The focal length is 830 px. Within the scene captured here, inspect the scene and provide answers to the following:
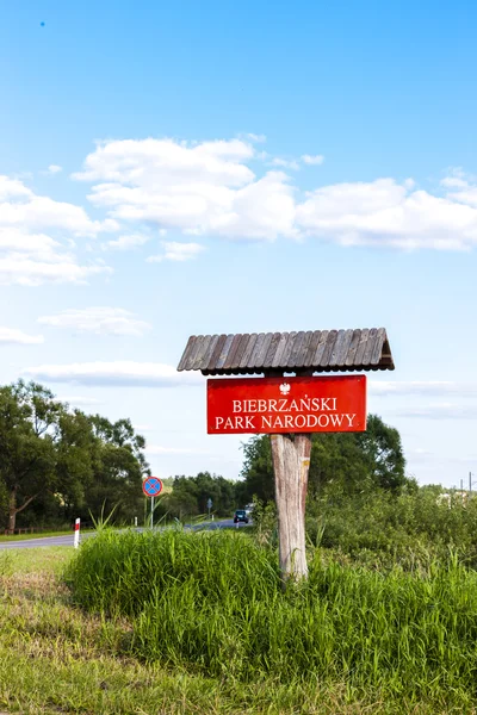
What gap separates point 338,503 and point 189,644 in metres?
12.8

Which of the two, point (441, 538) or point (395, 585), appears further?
point (441, 538)

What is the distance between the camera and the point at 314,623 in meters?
7.94

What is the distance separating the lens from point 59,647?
8.53 m

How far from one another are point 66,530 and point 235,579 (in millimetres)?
49133

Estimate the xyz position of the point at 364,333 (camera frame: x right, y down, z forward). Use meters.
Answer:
(1.54, -0.30, 10.22)

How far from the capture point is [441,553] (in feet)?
50.3

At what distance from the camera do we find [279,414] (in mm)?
10086

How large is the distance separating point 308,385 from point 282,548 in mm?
1974

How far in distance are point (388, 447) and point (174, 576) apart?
6357 centimetres

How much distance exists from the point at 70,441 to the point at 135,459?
876 cm

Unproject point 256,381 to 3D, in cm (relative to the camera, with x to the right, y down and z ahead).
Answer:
(23, 30, 1037)

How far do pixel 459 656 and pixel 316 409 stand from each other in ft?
11.3

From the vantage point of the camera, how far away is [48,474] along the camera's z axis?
54.9 m

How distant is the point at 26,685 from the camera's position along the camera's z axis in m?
7.28

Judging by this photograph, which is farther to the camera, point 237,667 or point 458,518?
point 458,518

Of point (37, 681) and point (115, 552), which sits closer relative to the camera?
point (37, 681)

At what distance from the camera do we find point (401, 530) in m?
16.9

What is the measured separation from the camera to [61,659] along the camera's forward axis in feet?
27.1

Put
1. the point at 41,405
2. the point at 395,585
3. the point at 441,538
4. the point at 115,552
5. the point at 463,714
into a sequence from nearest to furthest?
1. the point at 463,714
2. the point at 395,585
3. the point at 115,552
4. the point at 441,538
5. the point at 41,405

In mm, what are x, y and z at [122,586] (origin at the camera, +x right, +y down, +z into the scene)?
(-1365, 2695, 9789)

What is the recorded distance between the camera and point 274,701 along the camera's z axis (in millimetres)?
7031

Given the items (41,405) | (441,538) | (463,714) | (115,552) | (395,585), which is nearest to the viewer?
(463,714)
